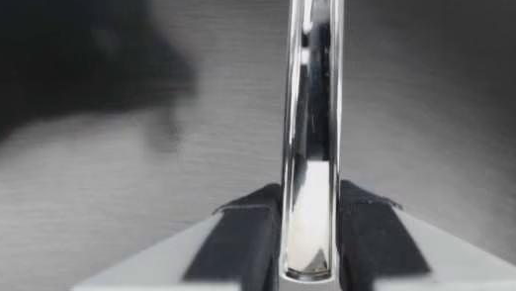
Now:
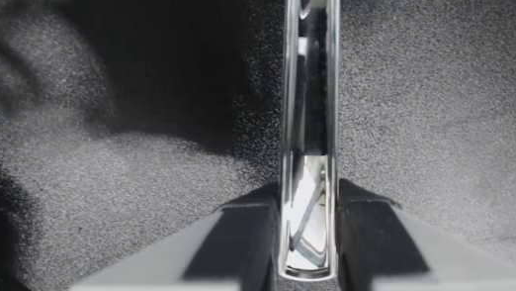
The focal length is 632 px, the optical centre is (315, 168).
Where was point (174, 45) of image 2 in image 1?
out of view
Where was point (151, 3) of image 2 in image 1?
out of view
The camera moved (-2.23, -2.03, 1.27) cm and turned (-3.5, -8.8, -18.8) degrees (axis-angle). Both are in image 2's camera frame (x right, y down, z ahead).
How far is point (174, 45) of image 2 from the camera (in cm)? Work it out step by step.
In image 1: out of view, so can't triangulate
Estimated depth ≈ 15.1 cm
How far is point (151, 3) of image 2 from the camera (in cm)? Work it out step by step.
In image 1: out of view, so can't triangulate
Estimated depth ≈ 14.4 cm
